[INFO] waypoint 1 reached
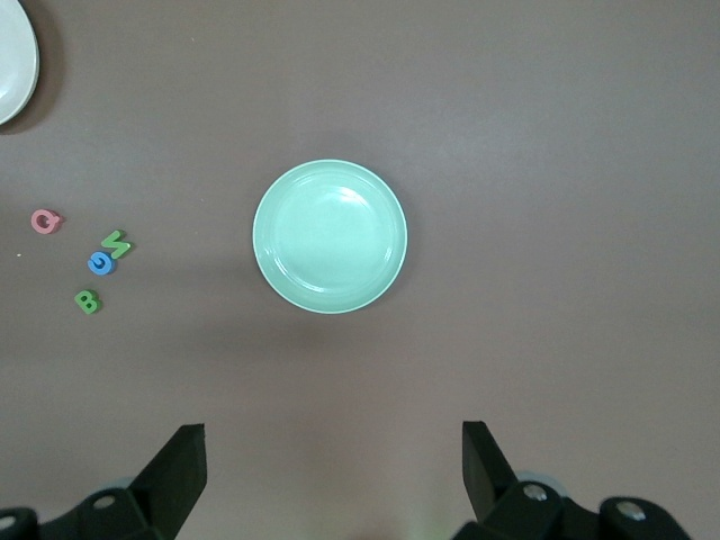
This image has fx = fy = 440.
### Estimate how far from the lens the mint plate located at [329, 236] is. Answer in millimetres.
581 millimeters

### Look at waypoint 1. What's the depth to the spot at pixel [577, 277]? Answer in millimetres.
583 millimeters

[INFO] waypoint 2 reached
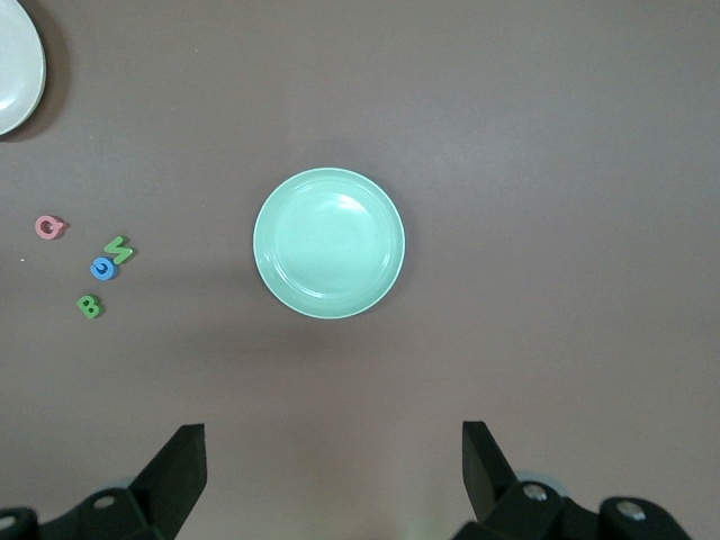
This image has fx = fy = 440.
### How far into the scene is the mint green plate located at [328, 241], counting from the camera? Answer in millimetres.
591 millimeters

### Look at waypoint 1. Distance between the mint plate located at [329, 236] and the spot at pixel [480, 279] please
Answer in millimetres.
211 millimeters

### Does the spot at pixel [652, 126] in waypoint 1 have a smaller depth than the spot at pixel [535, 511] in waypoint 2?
no

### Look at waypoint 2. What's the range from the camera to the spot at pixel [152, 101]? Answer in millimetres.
572 millimeters

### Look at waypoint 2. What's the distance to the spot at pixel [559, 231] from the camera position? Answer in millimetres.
584 millimeters

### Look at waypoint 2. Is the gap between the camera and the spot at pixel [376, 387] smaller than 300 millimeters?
no

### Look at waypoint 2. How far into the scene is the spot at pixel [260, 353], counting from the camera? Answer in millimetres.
622 millimeters

